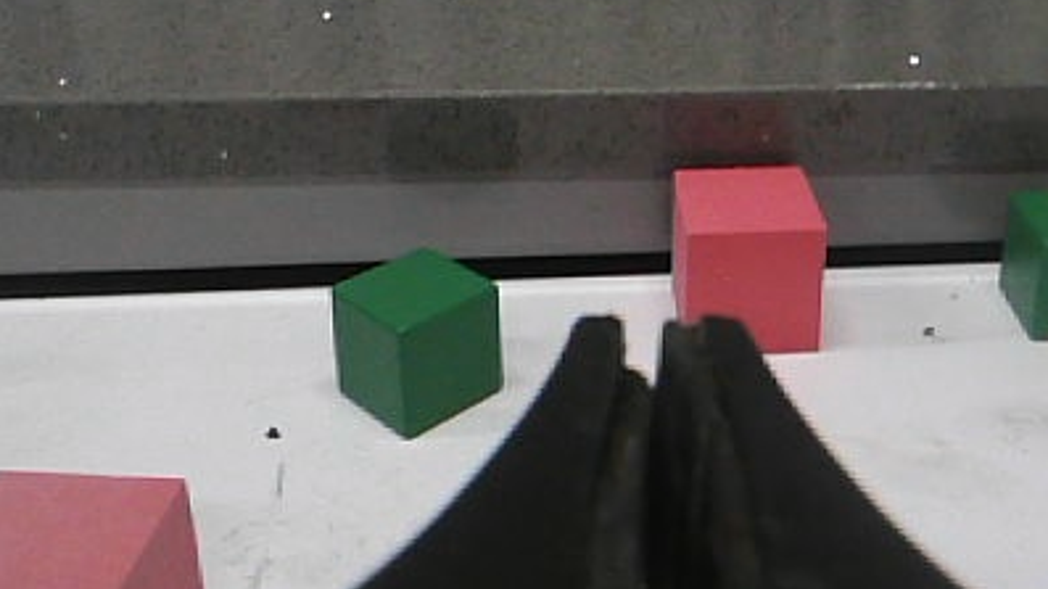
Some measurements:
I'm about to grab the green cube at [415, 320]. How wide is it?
The span of the green cube at [415, 320] from edge to edge is 7 centimetres.

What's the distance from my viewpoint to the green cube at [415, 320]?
From where the picture was taken, the green cube at [415, 320] is about 49 centimetres away.

